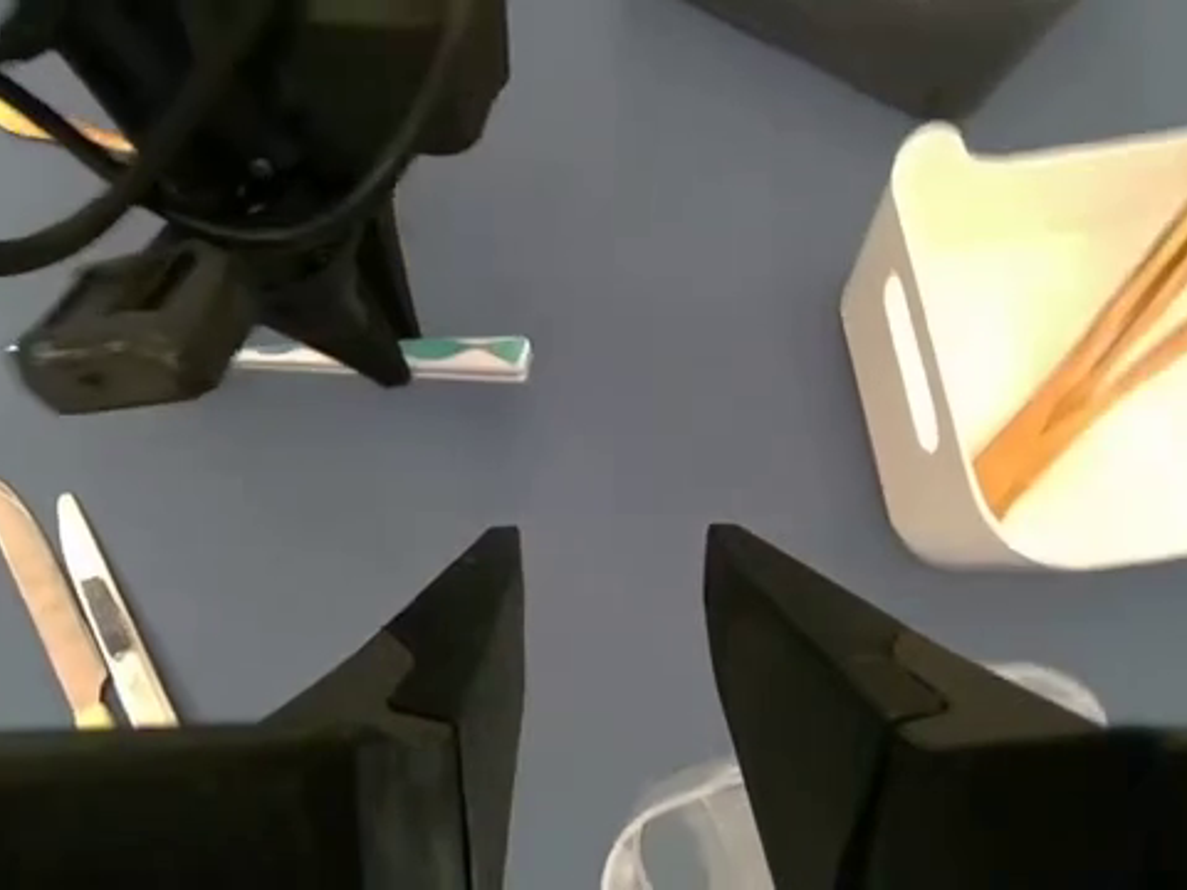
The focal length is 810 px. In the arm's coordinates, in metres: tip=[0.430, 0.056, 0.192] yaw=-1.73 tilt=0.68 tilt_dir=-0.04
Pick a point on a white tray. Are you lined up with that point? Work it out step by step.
White tray: pixel (1010, 238)
Where the gripper would land if lowered vertically: (615, 661)
Gap right in the image ≈ 0.155 m
Gap up in the image ≈ 0.155 m
Image right, in the arm's axes = (cos(yaw), sin(yaw)) = (cos(-1.73), sin(-1.73)) = (-0.159, -0.987)
Image up, in the arm's axes = (-sin(yaw), cos(yaw)) = (0.987, -0.159)
Move = gap right × image right + gap up × image up = 0.155 × (-0.159, -0.987) + 0.155 × (0.987, -0.159) = (0.128, -0.178) m
Target = tip + move = (0.430, 0.056) + (0.128, -0.178) = (0.558, -0.122) m
Length of the move = √(0.128² + (-0.178)²) = 0.219 m
Lined up (within 0.02 m)? 0.219 ≥ 0.02, so no
